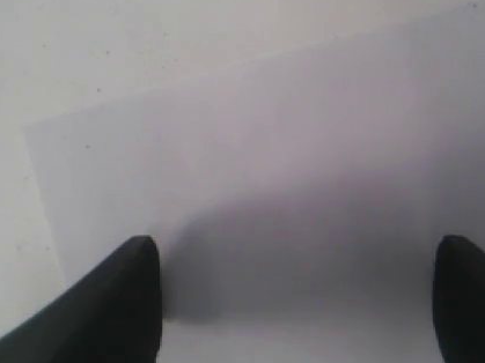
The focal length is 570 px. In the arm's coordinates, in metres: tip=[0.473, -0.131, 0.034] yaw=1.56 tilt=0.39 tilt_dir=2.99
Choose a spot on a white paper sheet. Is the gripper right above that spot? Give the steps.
White paper sheet: pixel (298, 180)
Spot straight below the gripper: (294, 267)
Offset right in the image ≈ 0.001 m
Offset up in the image ≈ 0.019 m
Image right, in the arm's axes = (cos(yaw), sin(yaw)) = (cos(1.56), sin(1.56)) = (0.011, 1.000)
Image up, in the arm's axes = (-sin(yaw), cos(yaw)) = (-1.000, 0.011)
Move = offset right × image right + offset up × image up = 0.001 × (0.011, 1.000) + 0.019 × (-1.000, 0.011) = (-0.019, 0.001) m
Goal = tip + move = (0.473, -0.131) + (-0.019, 0.001) = (0.454, -0.130) m
Distance to move = √((-0.019)² + 0.001²) = 0.019 m
Lined up (within 0.02 m)? 0.019 < 0.02, so yes
